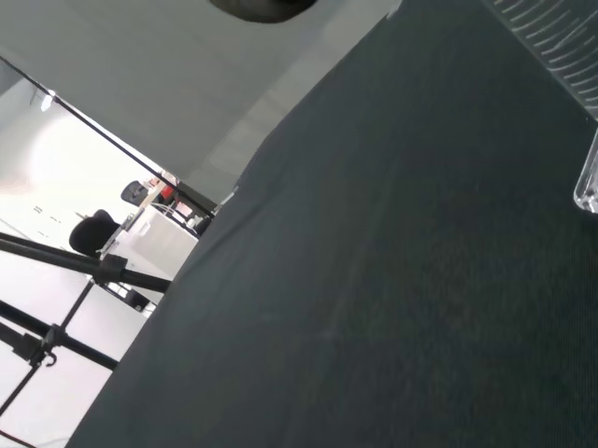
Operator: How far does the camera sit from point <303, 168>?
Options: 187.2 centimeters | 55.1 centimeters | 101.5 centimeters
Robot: 55.1 centimeters
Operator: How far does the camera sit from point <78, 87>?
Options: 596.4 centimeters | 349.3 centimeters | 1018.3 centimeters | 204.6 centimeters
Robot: 204.6 centimeters
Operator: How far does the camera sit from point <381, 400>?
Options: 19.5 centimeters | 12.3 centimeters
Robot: 19.5 centimeters
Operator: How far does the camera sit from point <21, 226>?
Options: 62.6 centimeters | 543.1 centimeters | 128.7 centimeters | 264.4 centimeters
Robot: 543.1 centimeters
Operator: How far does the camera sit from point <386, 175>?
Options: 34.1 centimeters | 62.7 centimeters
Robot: 34.1 centimeters
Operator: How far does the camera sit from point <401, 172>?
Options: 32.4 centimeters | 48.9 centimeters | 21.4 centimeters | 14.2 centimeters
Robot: 32.4 centimeters
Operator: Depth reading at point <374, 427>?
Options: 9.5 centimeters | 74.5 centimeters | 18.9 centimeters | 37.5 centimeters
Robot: 18.9 centimeters
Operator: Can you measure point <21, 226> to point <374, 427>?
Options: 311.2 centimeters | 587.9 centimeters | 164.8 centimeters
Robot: 587.9 centimeters
